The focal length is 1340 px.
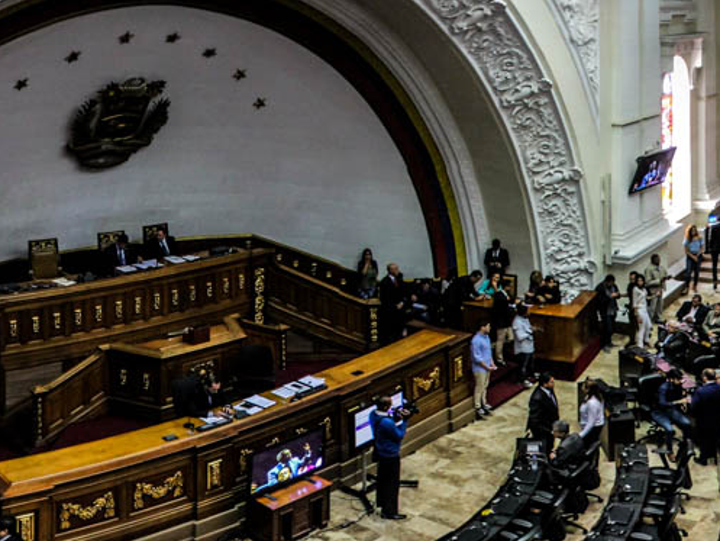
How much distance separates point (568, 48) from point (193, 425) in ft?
27.3

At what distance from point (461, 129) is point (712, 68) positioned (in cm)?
810

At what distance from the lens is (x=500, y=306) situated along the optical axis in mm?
17806

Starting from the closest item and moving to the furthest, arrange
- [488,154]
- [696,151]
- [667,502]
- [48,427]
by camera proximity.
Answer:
[667,502] < [48,427] < [488,154] < [696,151]

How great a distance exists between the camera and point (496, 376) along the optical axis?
58.5ft

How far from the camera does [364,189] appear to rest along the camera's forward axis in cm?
1976

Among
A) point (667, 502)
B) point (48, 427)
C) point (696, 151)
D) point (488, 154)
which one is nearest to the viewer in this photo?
point (667, 502)

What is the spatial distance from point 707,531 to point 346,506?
11.7ft

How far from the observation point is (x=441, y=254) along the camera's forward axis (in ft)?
64.4

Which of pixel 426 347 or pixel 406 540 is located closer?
pixel 406 540

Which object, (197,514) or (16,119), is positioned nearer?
(197,514)

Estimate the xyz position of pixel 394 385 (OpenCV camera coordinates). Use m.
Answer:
(0.39, 1.26, 14.85)

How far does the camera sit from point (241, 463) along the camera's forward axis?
515 inches

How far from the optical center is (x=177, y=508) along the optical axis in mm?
12501

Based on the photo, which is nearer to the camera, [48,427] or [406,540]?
[406,540]

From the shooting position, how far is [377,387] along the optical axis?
14573mm

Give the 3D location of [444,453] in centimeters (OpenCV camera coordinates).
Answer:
(96, 205, 1519)

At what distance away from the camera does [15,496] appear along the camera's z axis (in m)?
11.4

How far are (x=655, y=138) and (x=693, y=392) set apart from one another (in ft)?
24.9

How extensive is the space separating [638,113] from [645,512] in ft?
30.5

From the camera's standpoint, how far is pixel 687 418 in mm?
14670

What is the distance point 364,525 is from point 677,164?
13165 millimetres

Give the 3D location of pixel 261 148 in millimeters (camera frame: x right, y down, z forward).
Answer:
(-1404, -1758, 19413)
